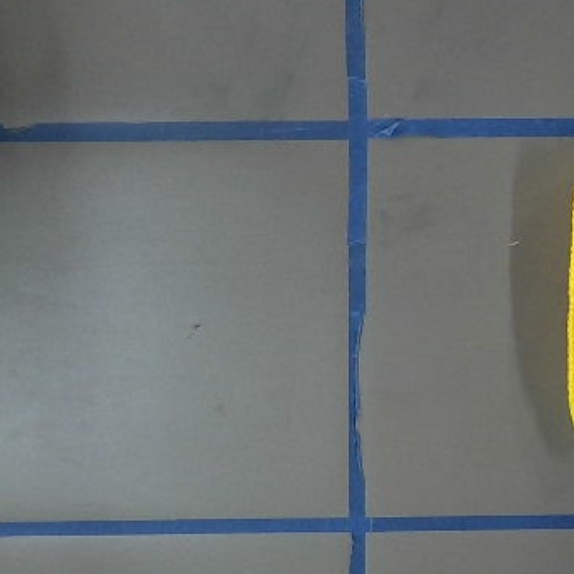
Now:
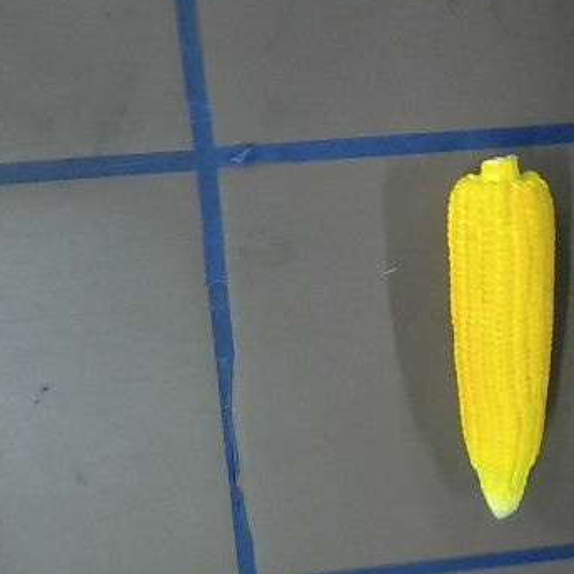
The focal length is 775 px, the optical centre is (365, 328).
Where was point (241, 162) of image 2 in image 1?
[389, 134]
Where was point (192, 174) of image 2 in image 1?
[345, 142]
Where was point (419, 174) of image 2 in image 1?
[549, 155]
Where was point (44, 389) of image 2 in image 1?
[195, 326]
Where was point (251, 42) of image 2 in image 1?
[409, 26]
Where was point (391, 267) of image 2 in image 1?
[514, 239]
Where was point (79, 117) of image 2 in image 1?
[251, 85]
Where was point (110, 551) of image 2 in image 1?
[237, 478]
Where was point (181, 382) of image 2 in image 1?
[315, 330]
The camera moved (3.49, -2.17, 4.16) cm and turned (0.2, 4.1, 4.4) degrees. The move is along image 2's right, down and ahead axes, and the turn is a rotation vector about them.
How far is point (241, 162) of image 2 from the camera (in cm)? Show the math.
Match in image 1: (389, 134)
Lens distortion: small
Corrected for the turn = (389, 134) rotated by (-0.2, -4.1, -4.4) degrees = (319, 138)
Disparity in x = 319 - 241 = 78 px
Pixels from centre = 319 - 365 = -46 px
Depth = (focal length × move right - pixels from centre × move ahead) / disparity = (775 × 3.49 - (-46) × 4.16) / 78 = (2704.75 - (-191.36)) / 78 = 2896.11 / 78 = 37.1 cm
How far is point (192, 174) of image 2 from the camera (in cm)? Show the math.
Match in image 1: (345, 142)
Lens distortion: small
Corrected for the turn = (345, 142) rotated by (-0.2, -4.1, -4.4) degrees = (275, 148)
Disparity in x = 275 - 192 = 83 px
Pixels from centre = 275 - 365 = -90 px
Depth = (focal length × move right - pixels from centre × move ahead) / disparity = (775 × 3.49 - (-90) × 4.16) / 83 = (2704.75 - (-374.4)) / 83 = 3079.15 / 83 = 37.1 cm
